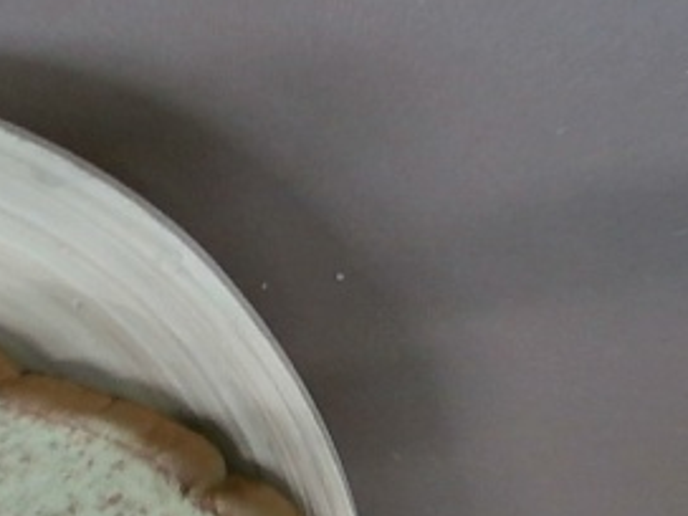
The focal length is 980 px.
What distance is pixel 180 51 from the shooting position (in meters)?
0.26

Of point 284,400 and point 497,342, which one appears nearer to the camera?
point 284,400

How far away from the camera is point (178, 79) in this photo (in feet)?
0.84

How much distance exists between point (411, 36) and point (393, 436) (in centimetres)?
11.3

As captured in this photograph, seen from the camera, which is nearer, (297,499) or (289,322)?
(297,499)

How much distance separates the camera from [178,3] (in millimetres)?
252

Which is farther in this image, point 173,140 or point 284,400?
point 173,140

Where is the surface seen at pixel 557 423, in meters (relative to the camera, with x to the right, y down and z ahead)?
(0.060, 0.047, 0.285)

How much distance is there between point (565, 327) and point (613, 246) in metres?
0.03

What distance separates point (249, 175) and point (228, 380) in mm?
57

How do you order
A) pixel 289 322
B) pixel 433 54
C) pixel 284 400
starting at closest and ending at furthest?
pixel 284 400, pixel 433 54, pixel 289 322

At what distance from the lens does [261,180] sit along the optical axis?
26.5 cm

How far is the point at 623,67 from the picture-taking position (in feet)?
0.84

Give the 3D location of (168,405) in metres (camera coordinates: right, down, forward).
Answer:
(-0.046, 0.038, 0.253)

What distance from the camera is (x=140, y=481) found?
0.24 meters

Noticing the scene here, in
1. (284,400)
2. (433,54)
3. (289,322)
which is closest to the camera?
(284,400)

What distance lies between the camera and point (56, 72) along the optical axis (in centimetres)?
25.7

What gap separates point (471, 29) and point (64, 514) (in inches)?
6.37

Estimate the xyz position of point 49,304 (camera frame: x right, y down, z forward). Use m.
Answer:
(-0.075, 0.012, 0.246)

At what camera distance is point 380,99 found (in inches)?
10.21

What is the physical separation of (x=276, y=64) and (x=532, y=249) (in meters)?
0.09

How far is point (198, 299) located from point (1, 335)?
5.9 cm

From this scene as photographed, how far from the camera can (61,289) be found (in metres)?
0.24
